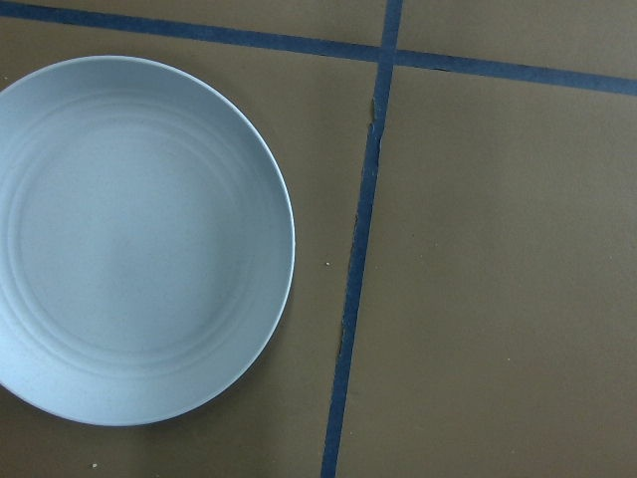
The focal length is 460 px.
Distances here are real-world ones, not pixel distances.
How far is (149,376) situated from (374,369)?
14.9 centimetres

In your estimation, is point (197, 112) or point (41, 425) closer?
point (197, 112)

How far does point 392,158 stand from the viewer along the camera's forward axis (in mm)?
304

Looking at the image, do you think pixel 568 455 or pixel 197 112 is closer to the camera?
pixel 197 112

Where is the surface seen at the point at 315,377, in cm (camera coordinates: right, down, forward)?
(-0.3, 9.5, 31.2)

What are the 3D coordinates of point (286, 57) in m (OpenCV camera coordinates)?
(-0.022, -0.118, 0.302)

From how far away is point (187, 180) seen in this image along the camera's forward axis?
0.300m

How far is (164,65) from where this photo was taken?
0.282 metres

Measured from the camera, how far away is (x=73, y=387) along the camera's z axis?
0.983 ft

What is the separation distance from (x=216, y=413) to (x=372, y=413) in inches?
4.19

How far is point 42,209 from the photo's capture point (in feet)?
0.982

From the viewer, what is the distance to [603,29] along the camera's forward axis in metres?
0.298

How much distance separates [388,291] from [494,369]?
89 mm

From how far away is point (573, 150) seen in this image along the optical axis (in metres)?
0.302

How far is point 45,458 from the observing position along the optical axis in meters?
0.317

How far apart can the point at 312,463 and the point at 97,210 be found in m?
0.223

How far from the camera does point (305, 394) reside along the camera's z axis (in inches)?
12.31

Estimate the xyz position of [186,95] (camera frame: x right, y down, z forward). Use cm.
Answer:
(-8.3, -8.9, 28.8)

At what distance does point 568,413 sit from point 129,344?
29.9 centimetres

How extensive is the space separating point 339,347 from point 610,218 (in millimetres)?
199
